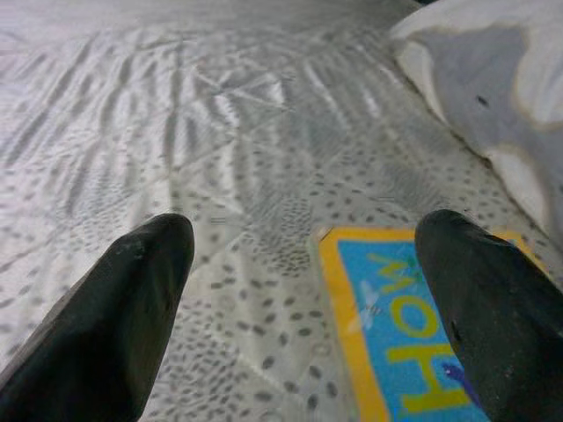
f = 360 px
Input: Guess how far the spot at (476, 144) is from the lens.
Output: 426 mm
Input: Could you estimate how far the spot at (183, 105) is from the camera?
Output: 454 mm
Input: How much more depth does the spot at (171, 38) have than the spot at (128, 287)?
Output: 569 mm
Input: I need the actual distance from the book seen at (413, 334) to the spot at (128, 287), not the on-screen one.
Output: 220 mm
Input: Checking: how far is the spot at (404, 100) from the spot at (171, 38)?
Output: 415 mm
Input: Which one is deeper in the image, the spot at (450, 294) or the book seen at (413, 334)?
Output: The book seen at (413, 334)
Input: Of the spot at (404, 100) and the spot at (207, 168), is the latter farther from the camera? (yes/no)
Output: No
